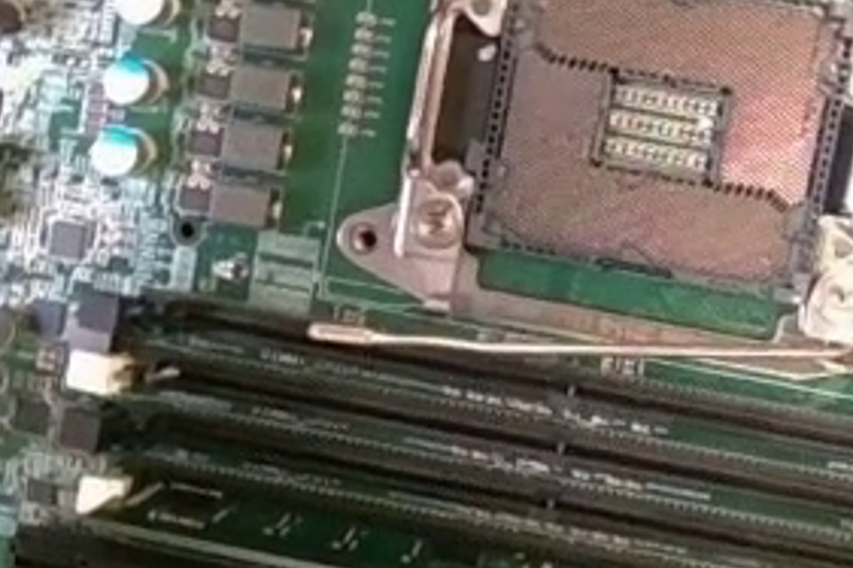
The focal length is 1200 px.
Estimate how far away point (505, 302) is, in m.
0.210
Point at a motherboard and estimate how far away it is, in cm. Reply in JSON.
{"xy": [241, 37], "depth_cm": 20.6}
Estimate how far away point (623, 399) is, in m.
0.206
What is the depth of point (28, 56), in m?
0.216
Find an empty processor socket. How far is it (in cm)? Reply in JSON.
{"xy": [651, 129], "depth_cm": 20.6}
